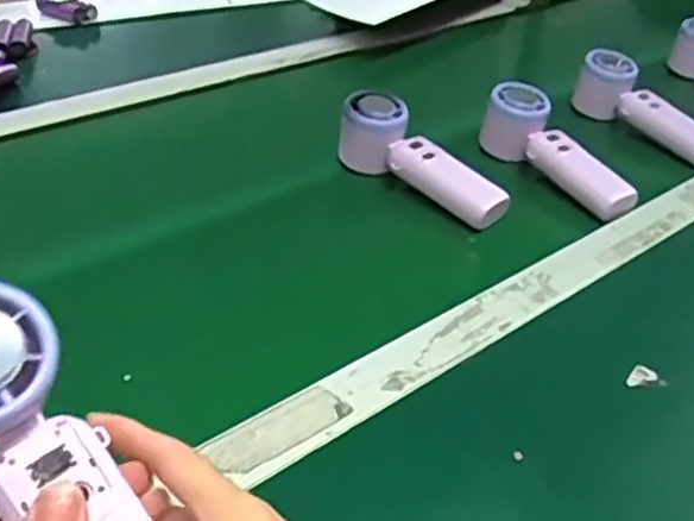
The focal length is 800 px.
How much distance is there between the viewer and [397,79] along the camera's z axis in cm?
110.0

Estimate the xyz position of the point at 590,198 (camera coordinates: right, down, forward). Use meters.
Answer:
(0.204, -0.052, 0.662)

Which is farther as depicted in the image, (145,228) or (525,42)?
(525,42)

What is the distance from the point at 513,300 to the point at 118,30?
623 millimetres

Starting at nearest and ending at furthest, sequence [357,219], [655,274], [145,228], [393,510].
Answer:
1. [393,510]
2. [655,274]
3. [357,219]
4. [145,228]

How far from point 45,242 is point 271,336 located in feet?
0.93

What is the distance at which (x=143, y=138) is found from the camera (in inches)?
36.02

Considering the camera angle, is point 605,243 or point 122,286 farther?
point 122,286

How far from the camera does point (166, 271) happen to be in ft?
3.02

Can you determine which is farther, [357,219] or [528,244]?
[357,219]

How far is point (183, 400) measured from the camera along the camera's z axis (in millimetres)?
928

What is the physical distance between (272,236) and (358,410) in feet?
1.42

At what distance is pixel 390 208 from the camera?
80.5 centimetres

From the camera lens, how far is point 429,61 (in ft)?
3.62

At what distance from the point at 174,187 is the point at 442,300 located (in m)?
0.34

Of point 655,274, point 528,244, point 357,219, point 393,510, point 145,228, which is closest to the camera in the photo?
point 393,510

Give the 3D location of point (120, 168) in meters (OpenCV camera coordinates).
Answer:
(-0.255, -0.104, 0.920)

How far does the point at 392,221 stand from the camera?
0.81 m

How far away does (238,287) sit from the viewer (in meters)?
0.90

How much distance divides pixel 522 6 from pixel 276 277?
1.707 ft

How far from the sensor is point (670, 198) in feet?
2.28

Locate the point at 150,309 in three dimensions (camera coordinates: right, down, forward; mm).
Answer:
(-224, 56, 929)

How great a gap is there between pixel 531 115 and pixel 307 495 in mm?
419
